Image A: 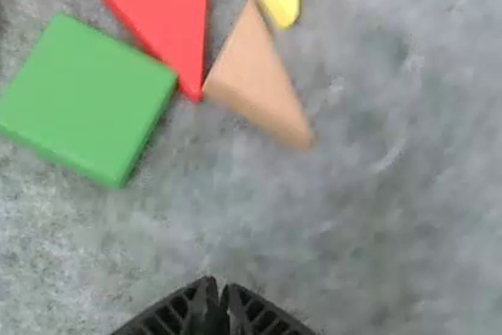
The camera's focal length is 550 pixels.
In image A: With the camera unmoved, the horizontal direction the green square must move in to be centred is right.
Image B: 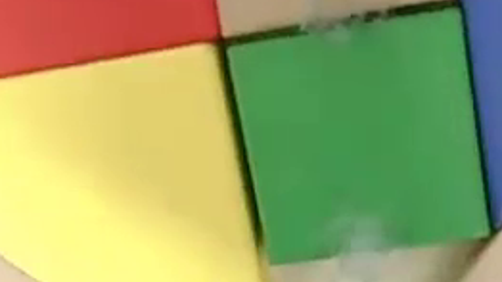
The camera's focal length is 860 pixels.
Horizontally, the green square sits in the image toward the right.
